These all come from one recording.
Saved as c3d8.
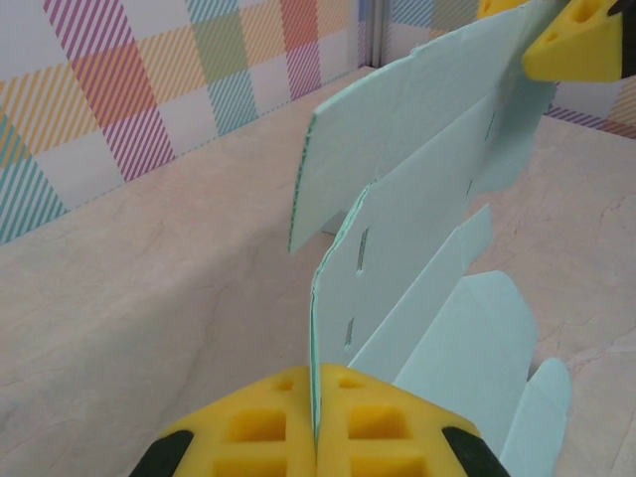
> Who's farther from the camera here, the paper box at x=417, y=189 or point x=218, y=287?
point x=218, y=287
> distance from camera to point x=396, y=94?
Somewhere near 3.9 in.
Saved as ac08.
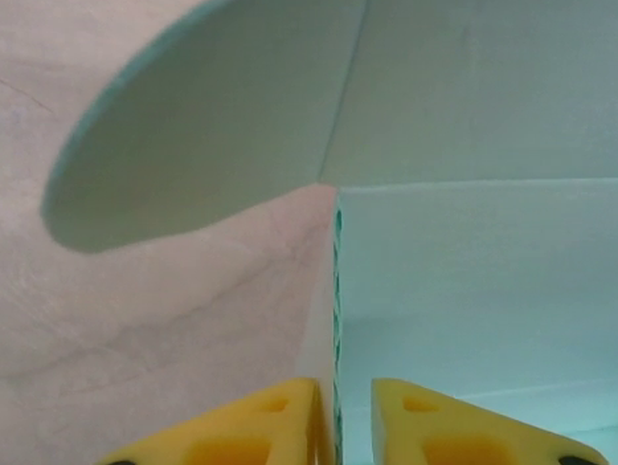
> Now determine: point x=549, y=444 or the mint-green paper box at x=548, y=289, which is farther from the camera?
The more distant is the mint-green paper box at x=548, y=289.
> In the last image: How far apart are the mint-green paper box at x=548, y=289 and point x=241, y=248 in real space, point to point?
Straight line: 5.0 in.
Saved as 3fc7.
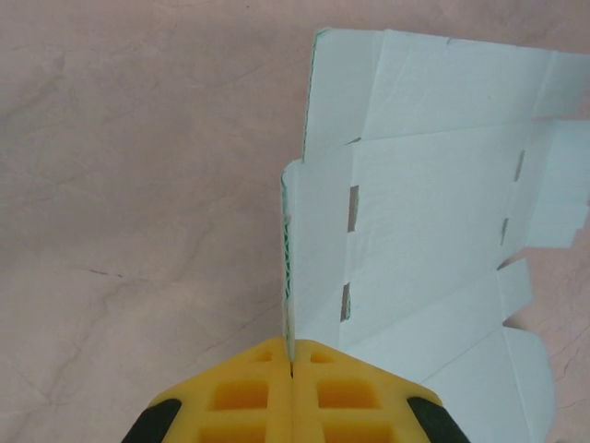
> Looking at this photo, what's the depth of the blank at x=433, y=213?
I'd say 7.3 in.
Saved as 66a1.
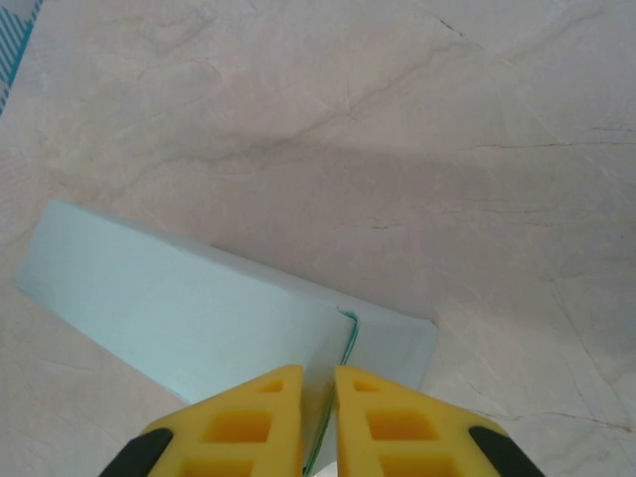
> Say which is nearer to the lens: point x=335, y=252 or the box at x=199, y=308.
The box at x=199, y=308 is nearer the lens.
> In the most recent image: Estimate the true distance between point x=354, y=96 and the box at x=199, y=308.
Around 6.4 in.
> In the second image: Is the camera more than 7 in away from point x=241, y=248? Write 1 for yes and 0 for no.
1
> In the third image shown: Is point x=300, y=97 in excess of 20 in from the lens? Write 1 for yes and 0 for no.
0
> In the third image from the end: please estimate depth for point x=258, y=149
Somewhere near 3.3 in.
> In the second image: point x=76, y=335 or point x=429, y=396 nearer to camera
Point x=429, y=396 is nearer the lens.
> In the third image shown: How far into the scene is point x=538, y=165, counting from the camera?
Close to 9.6 in.
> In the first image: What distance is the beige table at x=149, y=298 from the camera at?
Its depth is about 15.9 in.
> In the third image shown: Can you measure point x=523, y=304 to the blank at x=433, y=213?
Close to 6.3 in.
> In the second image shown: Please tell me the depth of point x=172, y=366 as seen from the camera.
About 7.6 in from the camera.
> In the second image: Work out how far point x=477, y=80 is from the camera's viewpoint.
Maybe 3.0 in.
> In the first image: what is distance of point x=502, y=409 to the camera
I'd say 10.6 in.
